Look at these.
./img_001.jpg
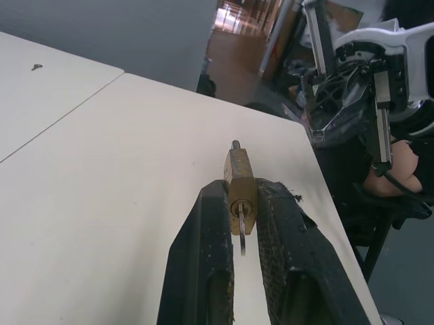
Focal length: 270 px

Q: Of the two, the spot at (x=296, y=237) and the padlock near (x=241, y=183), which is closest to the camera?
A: The spot at (x=296, y=237).
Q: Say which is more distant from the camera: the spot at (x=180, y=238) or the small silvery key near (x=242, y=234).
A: The small silvery key near (x=242, y=234) is the more distant one.
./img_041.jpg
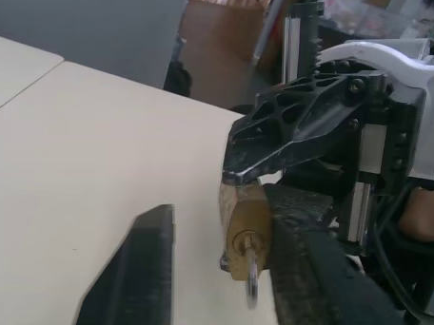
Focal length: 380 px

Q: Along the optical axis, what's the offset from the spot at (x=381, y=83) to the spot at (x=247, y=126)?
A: -2.7 centimetres.
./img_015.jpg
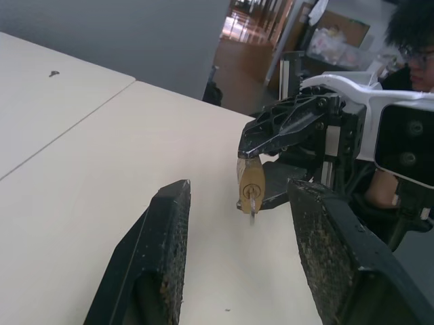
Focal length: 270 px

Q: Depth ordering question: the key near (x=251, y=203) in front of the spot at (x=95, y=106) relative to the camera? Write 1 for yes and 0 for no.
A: 1
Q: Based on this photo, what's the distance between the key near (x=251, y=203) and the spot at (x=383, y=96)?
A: roughly 10.8 centimetres
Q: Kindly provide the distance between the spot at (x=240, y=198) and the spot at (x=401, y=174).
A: That's roughly 9.9 centimetres.
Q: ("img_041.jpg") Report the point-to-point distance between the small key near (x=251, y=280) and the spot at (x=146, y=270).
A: That's roughly 3.2 centimetres.
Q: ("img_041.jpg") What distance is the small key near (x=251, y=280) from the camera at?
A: I'd estimate 9.1 centimetres.
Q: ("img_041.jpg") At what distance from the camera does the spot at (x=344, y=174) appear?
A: Looks like 16.1 centimetres.
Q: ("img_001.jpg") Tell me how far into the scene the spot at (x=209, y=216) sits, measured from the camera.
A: 7.2 centimetres.
